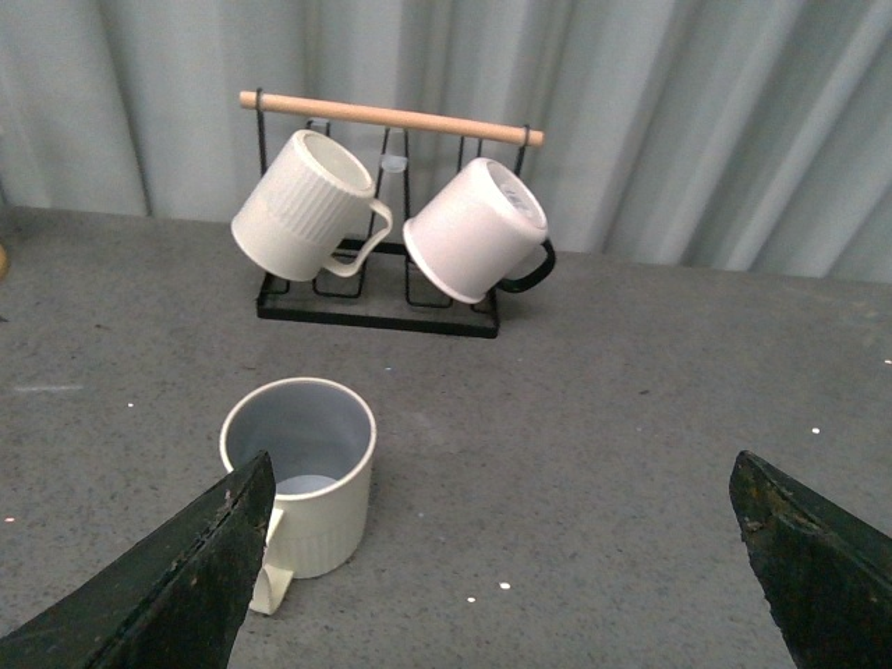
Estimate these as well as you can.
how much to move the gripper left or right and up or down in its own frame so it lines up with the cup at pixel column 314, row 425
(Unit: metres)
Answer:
left: 0.092 metres and down: 0.150 metres
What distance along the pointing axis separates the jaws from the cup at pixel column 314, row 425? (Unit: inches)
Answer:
7.8 inches
